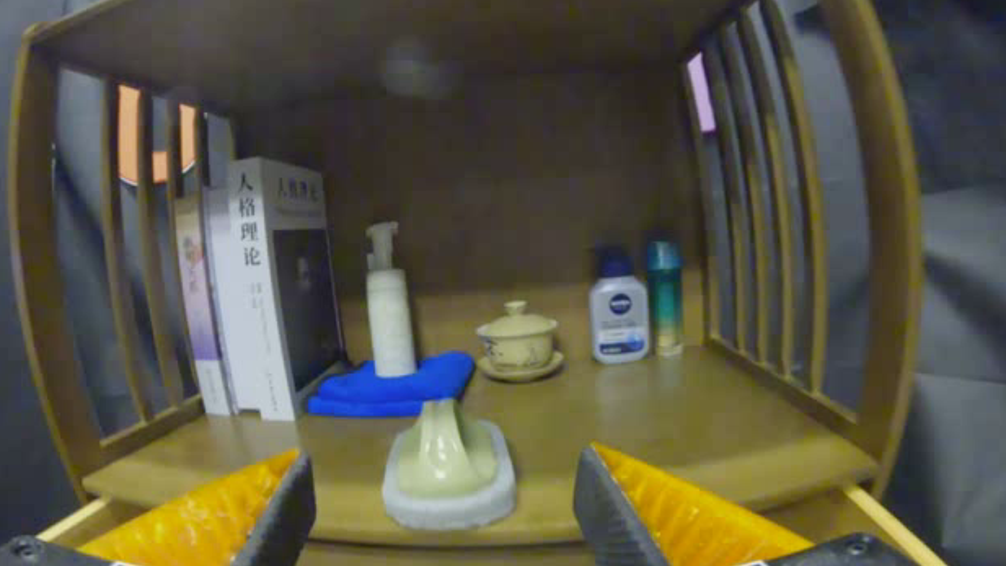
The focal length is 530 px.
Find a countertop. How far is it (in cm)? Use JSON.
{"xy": [700, 423], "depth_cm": 34.6}
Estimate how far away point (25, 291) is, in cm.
26.7
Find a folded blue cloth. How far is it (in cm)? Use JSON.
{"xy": [393, 385], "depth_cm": 46.9}
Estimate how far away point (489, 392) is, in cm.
49.1
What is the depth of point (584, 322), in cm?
56.6
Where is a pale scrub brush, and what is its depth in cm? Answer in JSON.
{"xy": [449, 468], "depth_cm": 25.8}
